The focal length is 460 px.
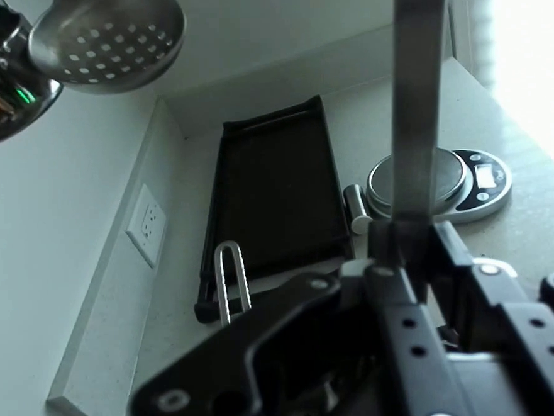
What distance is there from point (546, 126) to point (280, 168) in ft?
2.686

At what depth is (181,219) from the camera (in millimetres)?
825

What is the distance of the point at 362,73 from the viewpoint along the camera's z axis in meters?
1.000

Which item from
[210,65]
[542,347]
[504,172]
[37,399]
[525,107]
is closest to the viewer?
[542,347]

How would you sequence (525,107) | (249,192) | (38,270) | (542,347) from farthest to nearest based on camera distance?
(525,107)
(249,192)
(38,270)
(542,347)

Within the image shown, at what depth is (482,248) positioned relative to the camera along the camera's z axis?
1.874 feet

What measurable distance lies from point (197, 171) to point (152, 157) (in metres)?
0.105

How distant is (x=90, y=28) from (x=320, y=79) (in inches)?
31.54

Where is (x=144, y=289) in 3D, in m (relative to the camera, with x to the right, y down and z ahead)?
(-0.188, 0.117, 0.685)

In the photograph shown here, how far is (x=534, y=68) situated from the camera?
108.4 cm

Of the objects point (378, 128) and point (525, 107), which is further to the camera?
point (525, 107)

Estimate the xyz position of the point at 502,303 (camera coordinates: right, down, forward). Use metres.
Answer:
(0.053, 0.023, 0.104)

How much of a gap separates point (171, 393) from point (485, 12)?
1.151 meters

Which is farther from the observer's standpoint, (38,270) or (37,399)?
(38,270)

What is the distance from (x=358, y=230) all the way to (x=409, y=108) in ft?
1.731

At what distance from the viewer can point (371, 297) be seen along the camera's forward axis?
10.9 centimetres

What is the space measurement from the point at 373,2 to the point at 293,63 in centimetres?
20.5

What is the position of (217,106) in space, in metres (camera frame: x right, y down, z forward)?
(-0.130, -0.225, 1.038)

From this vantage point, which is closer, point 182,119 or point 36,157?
point 36,157

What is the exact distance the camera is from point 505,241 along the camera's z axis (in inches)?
22.34

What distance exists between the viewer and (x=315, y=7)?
0.934m

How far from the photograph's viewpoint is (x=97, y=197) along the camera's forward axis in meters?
0.681

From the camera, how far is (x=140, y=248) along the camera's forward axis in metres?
0.707
